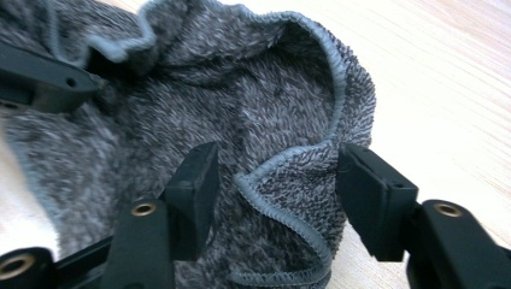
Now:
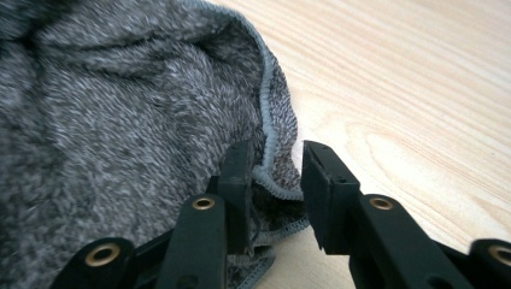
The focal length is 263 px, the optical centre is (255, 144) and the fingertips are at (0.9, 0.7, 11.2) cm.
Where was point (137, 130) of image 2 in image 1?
[220, 133]
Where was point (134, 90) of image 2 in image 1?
[210, 95]
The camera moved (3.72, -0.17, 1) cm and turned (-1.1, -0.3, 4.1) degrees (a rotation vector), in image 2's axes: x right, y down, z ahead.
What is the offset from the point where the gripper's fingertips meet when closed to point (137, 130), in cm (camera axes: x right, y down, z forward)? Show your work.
In image 1: (220, 133)
Lens distortion: small
Without the rotation = (220, 133) rotated by (1.1, 0.3, -4.1) degrees = (220, 130)
Disparity in x = 220 - 137 = 83 px
Pixels from centre = 220 - 255 = -35 px
Depth = (focal length * move right - pixels from centre * move ahead) / disparity = (263 * 3.72 - (-35) * 1) / 83 = (978.36 - (-35)) / 83 = 1013.36 / 83 = 12.2 cm
Right of the camera = (x - centre x) * depth / focal length = (137 - 255) * 12.2 / 263 = -5.5 cm
Down from the camera = (y - centre y) * depth / focal length = (130 - 144) * 12.2 / 263 = -0.6 cm
From the fingertips = (right, down, depth) - fingertips = (-5.5, -0.6, 12.2) - (0.9, 0.7, 11.2) = (-6.4, -1.3, 1.0) cm
Is that point where the fingertips would close? no
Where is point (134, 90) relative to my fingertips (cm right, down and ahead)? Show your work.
In image 1: (210, 95)
Lens distortion: small
Without the rotation = (210, 95) rotated by (1.1, 0.3, -4.1) degrees = (208, 93)
Disparity in x = 208 - 134 = 74 px
Pixels from centre = 208 - 255 = -47 px
Depth = (focal length * move right - pixels from centre * move ahead) / disparity = (263 * 3.72 - (-47) * 1) / 74 = (978.36 - (-47)) / 74 = 1025.36 / 74 = 13.9 cm
Right of the camera = (x - centre x) * depth / focal length = (134 - 255) * 13.9 / 263 = -6.4 cm
Down from the camera = (y - centre y) * depth / focal length = (90 - 144) * 13.9 / 263 = -2.9 cm
From the fingertips = (right, down, depth) - fingertips = (-6.4, -2.9, 13.9) - (0.9, 0.7, 11.2) = (-7.3, -3.6, 2.7) cm
Is that point where the fingertips would close? no
